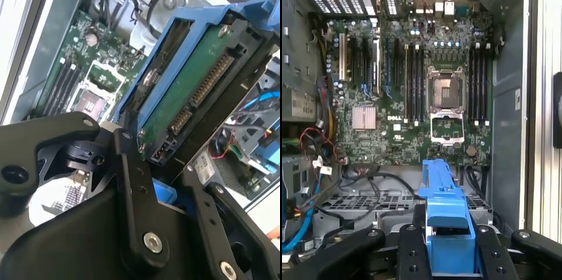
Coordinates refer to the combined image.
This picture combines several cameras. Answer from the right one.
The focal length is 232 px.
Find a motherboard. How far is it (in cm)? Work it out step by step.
Location: (411, 99)
Edges: (332, 84), (490, 84)
Apparent span = 490 − 332 = 158 px
Real span ≈ 30.7 cm
Depth = focal length × real span / apparent span = 232 × 30.7 / 158 = 45.1 cm
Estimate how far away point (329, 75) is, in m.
0.44
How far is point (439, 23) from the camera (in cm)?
44.7
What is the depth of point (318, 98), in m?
0.43
